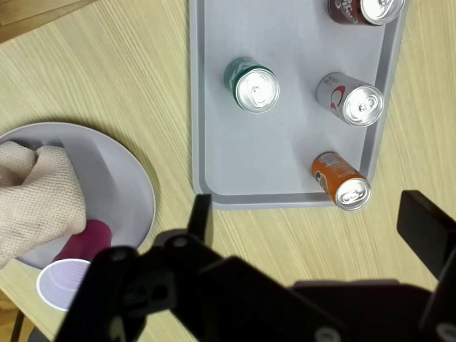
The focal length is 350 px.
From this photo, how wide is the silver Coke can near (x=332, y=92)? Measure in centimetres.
5cm.
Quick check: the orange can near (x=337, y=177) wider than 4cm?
Yes.
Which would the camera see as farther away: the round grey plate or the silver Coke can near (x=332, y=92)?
The round grey plate.
